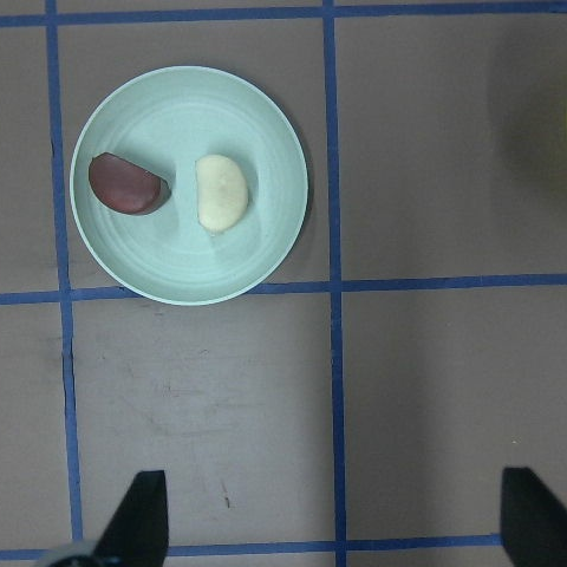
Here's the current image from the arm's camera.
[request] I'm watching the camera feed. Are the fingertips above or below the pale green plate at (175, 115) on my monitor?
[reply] below
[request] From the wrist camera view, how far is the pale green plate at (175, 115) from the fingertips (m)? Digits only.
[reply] 0.393
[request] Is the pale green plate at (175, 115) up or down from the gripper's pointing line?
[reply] up
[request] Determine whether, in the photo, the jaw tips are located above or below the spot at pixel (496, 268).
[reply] below
